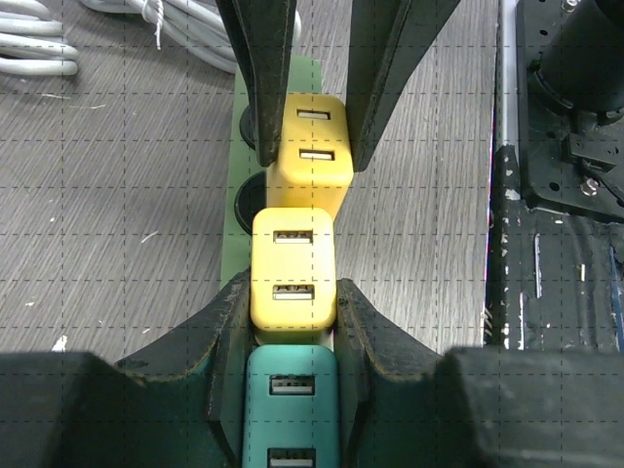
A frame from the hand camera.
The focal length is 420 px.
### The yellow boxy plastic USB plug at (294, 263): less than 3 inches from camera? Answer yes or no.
No.

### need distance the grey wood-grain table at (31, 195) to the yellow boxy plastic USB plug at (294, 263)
6.6 inches.

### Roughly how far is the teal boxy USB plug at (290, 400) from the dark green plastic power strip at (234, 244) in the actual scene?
3.5 inches.

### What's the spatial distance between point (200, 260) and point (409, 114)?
6.4 inches.

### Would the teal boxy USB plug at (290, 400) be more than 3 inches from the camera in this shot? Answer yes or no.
Yes.

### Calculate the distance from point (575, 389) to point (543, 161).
10.2 inches.

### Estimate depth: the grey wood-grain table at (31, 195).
8.4 inches.

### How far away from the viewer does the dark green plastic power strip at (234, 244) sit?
7.2 inches.

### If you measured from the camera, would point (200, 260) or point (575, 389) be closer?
Point (575, 389).

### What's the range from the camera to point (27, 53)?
9.0 inches.

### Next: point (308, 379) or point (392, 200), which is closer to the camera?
Point (308, 379).

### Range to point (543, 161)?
10.1 inches.

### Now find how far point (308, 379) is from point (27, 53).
9.4 inches.

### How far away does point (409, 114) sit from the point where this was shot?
10.8 inches.

